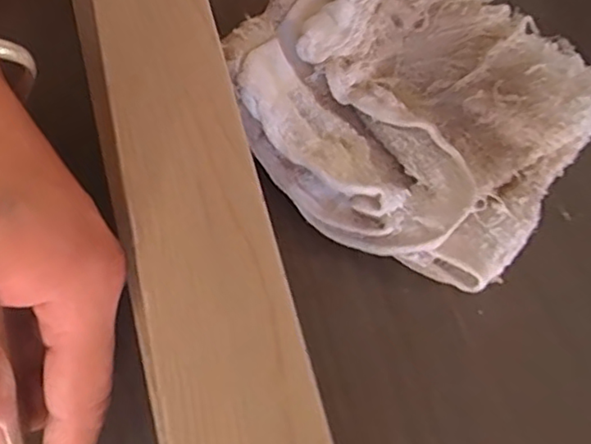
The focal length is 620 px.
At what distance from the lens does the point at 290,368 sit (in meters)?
0.204

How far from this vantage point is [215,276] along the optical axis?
211 mm

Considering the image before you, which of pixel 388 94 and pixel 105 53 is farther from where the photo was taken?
pixel 388 94

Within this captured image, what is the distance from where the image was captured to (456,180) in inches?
11.01

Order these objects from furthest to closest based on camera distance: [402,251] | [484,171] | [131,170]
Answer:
[484,171], [402,251], [131,170]

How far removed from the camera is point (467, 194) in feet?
0.898

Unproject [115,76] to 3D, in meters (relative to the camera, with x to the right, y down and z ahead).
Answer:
(-0.073, -0.059, 0.240)

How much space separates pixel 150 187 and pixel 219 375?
72 millimetres

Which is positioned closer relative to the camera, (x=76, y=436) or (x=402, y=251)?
(x=76, y=436)

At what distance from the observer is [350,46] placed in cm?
30.3

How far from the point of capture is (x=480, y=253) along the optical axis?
0.897ft

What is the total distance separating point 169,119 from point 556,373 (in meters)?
0.188

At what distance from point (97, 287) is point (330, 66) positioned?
6.63 inches

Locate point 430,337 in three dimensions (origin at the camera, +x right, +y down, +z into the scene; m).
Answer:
(0.053, 0.048, 0.272)

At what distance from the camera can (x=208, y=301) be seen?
20.7 centimetres

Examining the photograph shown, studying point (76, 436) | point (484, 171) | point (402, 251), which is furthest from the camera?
point (484, 171)

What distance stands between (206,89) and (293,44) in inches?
2.98

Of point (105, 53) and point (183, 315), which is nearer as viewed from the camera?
point (183, 315)

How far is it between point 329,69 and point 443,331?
0.421 ft

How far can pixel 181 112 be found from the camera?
23.7cm

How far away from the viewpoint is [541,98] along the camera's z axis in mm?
307

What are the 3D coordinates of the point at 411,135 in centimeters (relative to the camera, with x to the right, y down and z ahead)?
(5.0, -3.9, 29.5)

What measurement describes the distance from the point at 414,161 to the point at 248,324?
119mm
